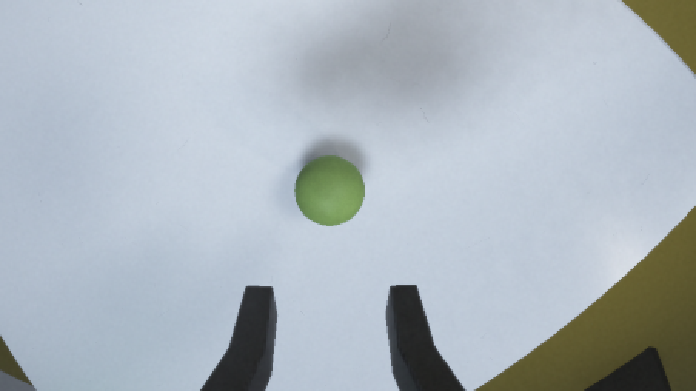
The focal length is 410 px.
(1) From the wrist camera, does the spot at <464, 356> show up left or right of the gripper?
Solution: Right.
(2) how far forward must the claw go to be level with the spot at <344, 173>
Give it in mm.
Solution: Approx. 91 millimeters.
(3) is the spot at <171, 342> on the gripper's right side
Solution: No.
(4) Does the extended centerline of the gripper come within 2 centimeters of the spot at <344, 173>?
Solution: Yes.
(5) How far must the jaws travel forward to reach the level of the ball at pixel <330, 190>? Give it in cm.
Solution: Approx. 8.3 centimeters.
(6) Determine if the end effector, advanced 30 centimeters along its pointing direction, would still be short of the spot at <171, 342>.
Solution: No.
